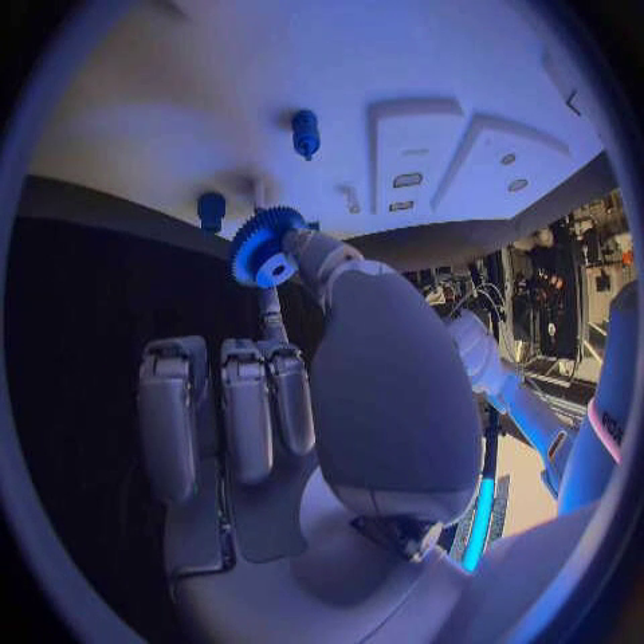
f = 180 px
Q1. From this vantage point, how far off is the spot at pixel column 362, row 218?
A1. It's 0.190 m away.

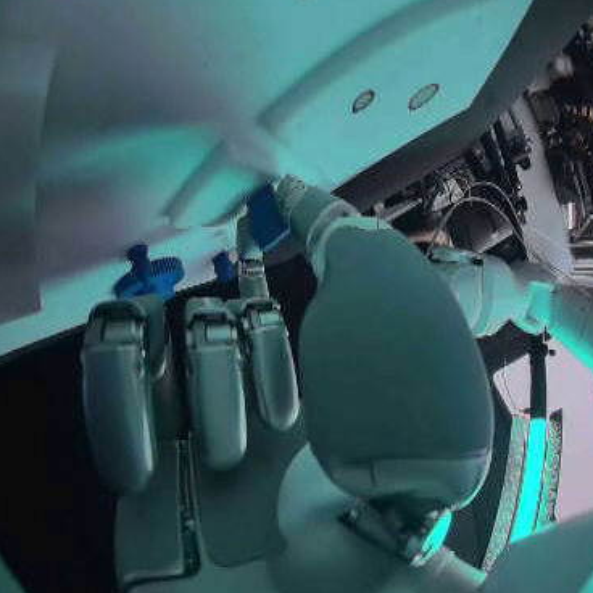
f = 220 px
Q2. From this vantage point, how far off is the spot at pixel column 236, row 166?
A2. It's 0.092 m away.

